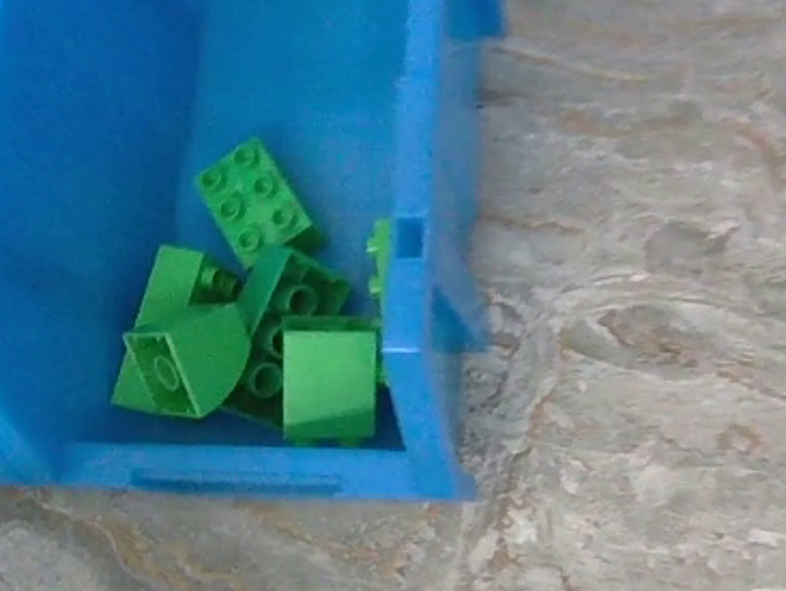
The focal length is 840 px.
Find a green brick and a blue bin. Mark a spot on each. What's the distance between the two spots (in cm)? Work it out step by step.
Green brick: at (258, 211), depth ~ 32.8 cm
Blue bin: at (149, 13), depth ~ 33.1 cm
Difference across the image ~ 9.1 cm
Depth difference = 33.1 - 32.8 = 0.3 cm
Total distance = sqrt(difference across the image**2 + depth difference**2) = sqrt(9.1**2 + 0.3**2) = 9.1 cm
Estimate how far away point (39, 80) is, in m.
0.27
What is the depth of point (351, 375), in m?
0.29
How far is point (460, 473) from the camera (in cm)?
27.2
